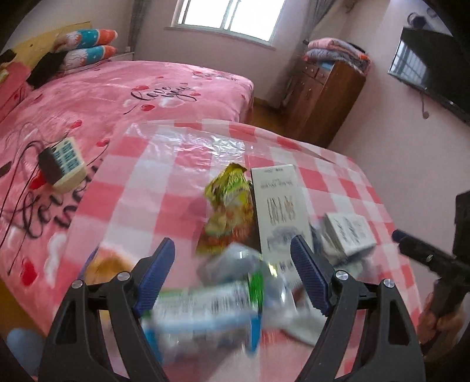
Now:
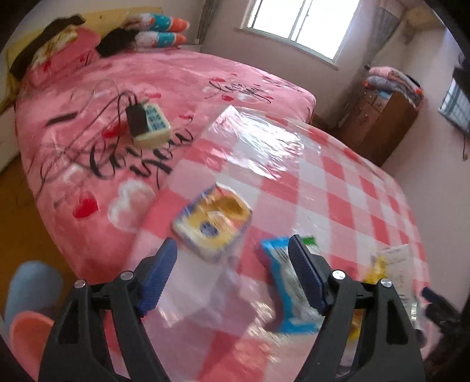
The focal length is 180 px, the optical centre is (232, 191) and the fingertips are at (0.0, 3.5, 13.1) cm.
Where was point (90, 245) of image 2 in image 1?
[40, 311]
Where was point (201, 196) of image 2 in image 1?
[88, 262]
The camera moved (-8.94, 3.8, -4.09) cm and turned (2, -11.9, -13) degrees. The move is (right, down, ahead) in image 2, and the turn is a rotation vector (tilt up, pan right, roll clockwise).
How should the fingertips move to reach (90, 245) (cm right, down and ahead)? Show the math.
Match in image 1: (40, 311)
Lens distortion: too large to triangulate
Estimated depth ≈ 19.7 cm
Right of the camera ≈ -21.1 cm
Down from the camera ≈ 7.9 cm
Offset = (right, down, depth) − fingertips = (-21.1, 7.9, 19.7) − (0.0, 3.5, 13.1) = (-21.1, 4.4, 6.6) cm
Between the fingers? no
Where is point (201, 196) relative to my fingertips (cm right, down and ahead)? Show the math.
Match in image 1: (88, 262)
Lens distortion: too large to triangulate
Estimated depth ≈ 18.6 cm
Right of the camera = (x − centre x) × depth ÷ focal length = (201 − 232) × 18.6 ÷ 180 = -3.2 cm
Down from the camera = (y − centre y) × depth ÷ focal length = (196 − 191) × 18.6 ÷ 180 = 0.5 cm
Offset = (right, down, depth) − fingertips = (-3.2, 0.5, 18.6) − (0.0, 3.5, 13.1) = (-3.2, -3.0, 5.5) cm
Between the fingers? no
